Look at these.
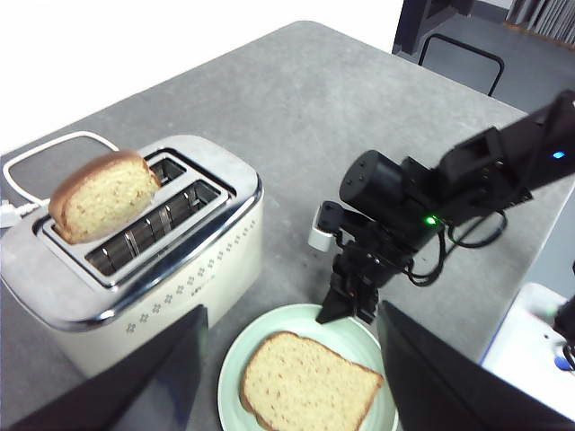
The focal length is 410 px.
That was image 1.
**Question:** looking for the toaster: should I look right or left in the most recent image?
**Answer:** left

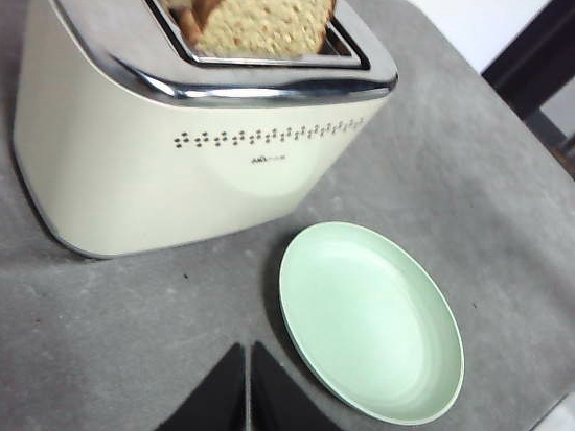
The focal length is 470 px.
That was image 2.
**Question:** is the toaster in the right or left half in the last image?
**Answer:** left

